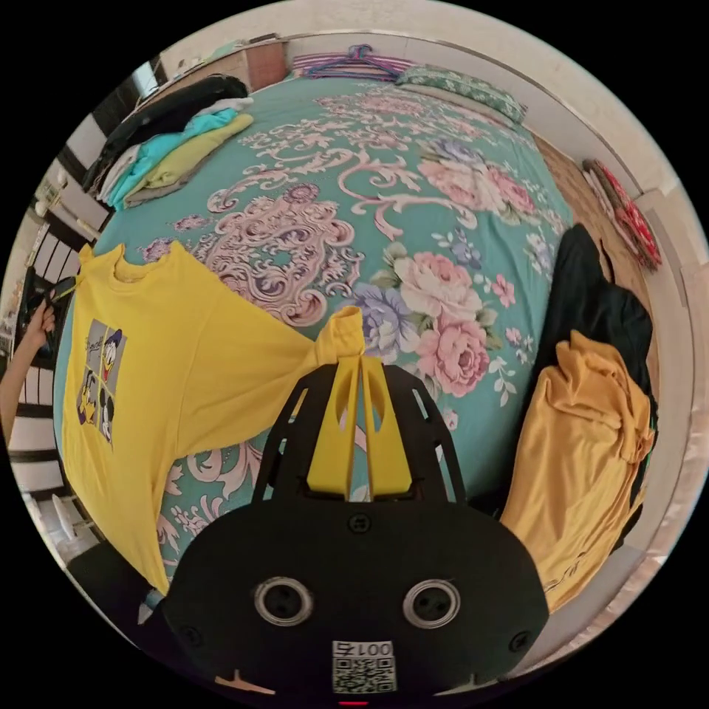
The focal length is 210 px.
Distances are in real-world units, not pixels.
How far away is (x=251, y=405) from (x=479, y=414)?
0.231 m

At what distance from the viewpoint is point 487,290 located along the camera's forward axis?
21.2 centimetres

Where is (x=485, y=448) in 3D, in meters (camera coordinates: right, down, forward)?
(0.140, 0.092, 0.189)

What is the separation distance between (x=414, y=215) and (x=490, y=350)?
0.629 feet

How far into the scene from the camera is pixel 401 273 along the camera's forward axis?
20.9 centimetres

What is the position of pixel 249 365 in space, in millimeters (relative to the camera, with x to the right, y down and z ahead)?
(-103, 2, 188)

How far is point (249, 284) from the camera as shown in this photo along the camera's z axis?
0.202m

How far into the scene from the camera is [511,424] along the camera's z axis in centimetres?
19.5

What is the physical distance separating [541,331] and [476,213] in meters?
0.194

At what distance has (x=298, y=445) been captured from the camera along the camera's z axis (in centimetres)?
7.0

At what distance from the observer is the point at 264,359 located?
189 millimetres

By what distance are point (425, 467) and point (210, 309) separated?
0.799ft

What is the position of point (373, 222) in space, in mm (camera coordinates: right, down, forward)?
(20, -170, 219)

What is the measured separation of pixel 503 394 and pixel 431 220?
0.230m

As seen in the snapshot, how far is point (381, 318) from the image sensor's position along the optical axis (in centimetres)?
20.1

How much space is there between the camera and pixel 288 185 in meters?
0.228

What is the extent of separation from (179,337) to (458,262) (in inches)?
13.28

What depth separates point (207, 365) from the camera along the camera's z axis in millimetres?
185
